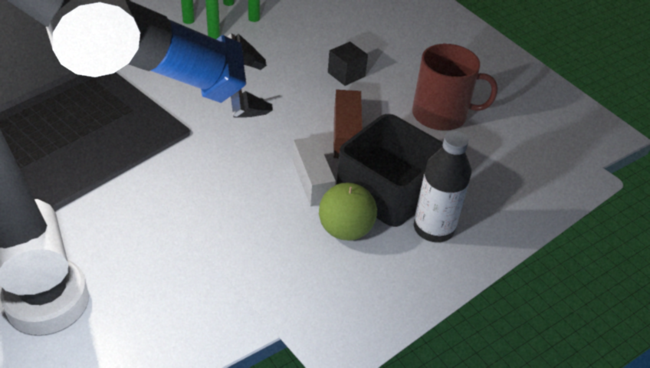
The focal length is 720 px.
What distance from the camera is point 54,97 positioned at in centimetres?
114.6

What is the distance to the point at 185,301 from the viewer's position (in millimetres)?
904

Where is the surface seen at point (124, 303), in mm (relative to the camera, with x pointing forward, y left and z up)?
(896, 249, -148)

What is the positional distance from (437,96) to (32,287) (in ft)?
2.111

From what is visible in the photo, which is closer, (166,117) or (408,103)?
(166,117)

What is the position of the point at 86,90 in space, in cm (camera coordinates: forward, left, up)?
(116.4, 38.3, 15.1)

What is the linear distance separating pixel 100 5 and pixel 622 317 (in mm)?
1711

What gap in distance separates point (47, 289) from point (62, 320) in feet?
0.180

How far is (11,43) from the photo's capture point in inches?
43.96

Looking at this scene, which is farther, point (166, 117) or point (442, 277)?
point (166, 117)

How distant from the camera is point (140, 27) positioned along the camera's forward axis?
0.654 metres

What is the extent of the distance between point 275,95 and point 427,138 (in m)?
0.294

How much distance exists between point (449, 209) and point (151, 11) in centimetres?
46.9

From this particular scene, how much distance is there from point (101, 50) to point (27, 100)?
57.8 centimetres

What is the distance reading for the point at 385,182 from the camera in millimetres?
968

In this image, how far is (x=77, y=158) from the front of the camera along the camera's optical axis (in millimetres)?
1054

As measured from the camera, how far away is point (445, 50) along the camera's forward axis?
1.163 metres

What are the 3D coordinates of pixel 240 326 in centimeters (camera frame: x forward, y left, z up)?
(88.3, 10.3, -17.4)

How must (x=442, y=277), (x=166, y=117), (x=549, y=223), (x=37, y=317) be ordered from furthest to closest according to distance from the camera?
(x=166, y=117), (x=549, y=223), (x=442, y=277), (x=37, y=317)

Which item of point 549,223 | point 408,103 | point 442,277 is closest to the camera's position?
point 442,277

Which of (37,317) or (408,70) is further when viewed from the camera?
(408,70)

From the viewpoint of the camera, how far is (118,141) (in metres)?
1.085

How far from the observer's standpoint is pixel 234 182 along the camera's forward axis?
1056 millimetres
